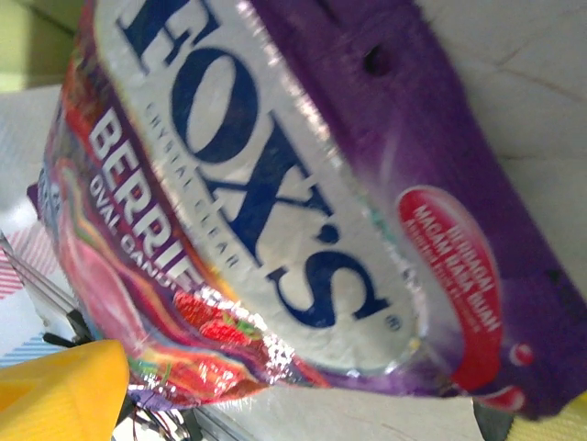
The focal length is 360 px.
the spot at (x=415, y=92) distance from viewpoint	0.062 m
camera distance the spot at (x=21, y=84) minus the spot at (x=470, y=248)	0.045 m
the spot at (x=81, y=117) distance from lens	0.087 m
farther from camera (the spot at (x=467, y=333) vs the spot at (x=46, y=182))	the spot at (x=46, y=182)
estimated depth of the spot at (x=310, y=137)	0.060 m
